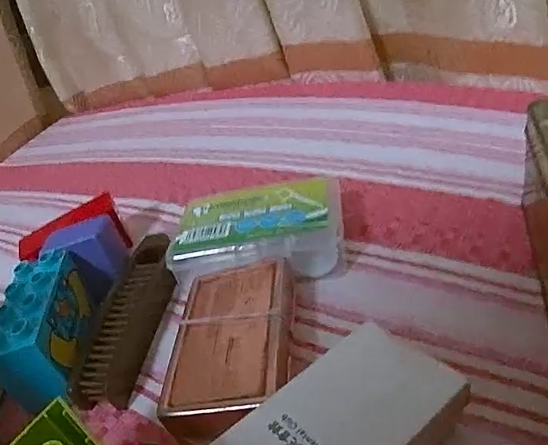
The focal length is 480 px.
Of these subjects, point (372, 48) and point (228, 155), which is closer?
point (228, 155)

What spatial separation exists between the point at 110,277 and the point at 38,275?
0.039 meters

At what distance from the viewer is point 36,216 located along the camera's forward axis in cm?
37.1

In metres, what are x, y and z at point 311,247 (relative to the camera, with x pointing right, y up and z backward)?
(0.016, -0.011, -0.199)

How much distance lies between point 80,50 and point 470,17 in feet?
1.520

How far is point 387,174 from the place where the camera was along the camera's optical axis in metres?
0.270

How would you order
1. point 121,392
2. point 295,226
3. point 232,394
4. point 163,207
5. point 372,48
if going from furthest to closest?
point 372,48 > point 163,207 > point 295,226 > point 121,392 > point 232,394

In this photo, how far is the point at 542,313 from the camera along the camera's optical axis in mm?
160

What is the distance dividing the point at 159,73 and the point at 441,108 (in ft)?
1.111

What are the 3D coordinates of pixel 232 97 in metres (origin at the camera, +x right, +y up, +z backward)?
(-0.043, 0.125, -0.466)

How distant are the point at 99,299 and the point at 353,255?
131mm

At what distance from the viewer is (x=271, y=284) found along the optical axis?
186 mm

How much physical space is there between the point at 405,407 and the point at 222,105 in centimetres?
38.7

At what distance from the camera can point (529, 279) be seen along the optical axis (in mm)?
176

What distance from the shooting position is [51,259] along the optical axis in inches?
8.28

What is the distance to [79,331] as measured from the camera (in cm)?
20.2

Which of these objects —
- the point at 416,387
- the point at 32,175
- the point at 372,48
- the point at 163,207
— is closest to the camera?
the point at 416,387

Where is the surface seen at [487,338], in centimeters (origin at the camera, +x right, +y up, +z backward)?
(7.7, -4.0, -15.7)

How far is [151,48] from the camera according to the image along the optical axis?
0.519m

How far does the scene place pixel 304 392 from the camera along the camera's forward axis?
0.423 feet

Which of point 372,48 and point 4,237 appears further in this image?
point 372,48

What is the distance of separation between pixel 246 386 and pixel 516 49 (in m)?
0.333

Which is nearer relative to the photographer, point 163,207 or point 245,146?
point 163,207
